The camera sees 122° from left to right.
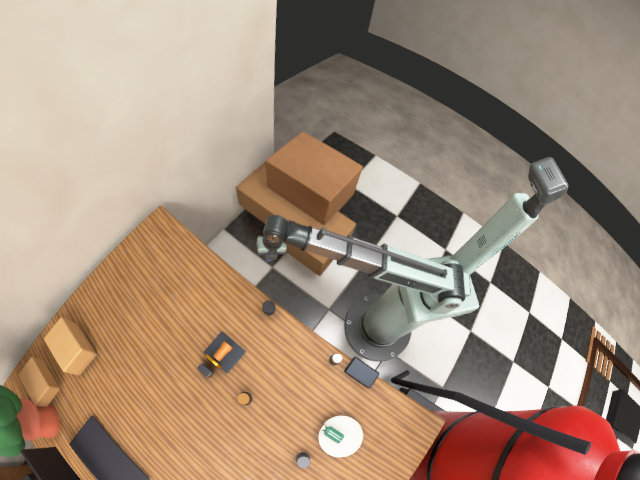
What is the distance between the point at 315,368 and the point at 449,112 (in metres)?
3.567

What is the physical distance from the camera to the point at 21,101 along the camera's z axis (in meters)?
0.531

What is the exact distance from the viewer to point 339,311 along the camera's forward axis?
6.643ft

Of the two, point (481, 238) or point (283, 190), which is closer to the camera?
point (481, 238)

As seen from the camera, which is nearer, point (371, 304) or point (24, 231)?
point (24, 231)

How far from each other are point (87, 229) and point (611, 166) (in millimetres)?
6229

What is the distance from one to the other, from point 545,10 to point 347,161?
3.919 m

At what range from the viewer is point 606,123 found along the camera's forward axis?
2.810 metres

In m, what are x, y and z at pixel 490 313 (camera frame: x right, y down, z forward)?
(1.385, 0.597, 2.127)

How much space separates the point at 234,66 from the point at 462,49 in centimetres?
415.2

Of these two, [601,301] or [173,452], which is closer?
[173,452]

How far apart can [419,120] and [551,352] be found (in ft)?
9.289

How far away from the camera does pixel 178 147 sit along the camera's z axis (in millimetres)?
1338

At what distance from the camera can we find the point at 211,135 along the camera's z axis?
1.496m

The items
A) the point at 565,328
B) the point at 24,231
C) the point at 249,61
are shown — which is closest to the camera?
the point at 24,231

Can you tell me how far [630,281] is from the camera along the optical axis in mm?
2520

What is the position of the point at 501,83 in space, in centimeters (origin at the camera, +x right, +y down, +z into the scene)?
(284.5, -245.3, 367.7)

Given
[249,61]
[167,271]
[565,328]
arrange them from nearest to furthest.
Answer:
[167,271] < [249,61] < [565,328]

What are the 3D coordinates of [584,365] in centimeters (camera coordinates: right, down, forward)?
(256.8, 121.9, 193.8)

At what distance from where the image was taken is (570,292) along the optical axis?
232.1cm

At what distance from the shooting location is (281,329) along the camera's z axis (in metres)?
1.174

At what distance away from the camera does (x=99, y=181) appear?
1.022 metres

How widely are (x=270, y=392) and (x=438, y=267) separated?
794 mm
